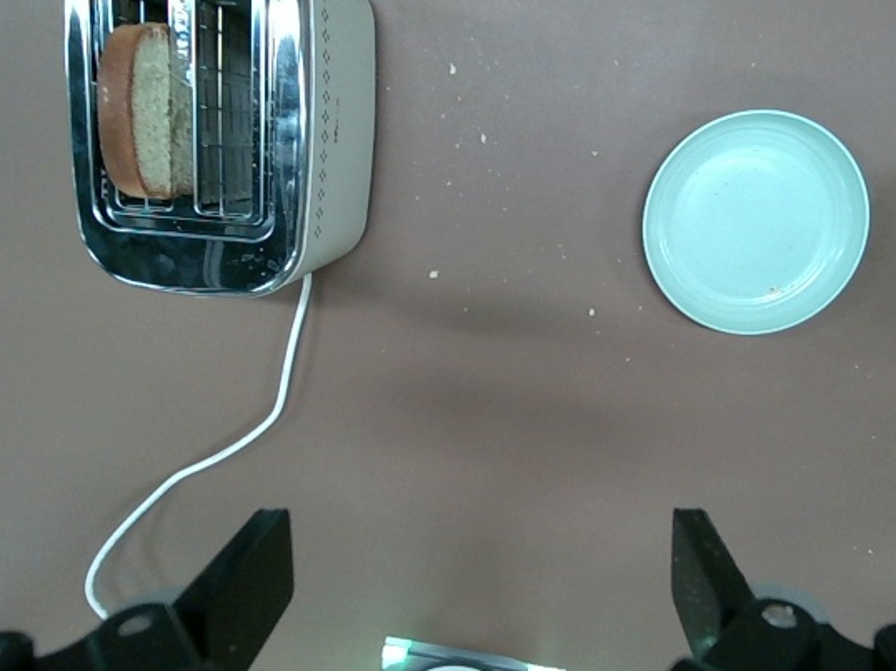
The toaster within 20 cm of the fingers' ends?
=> no
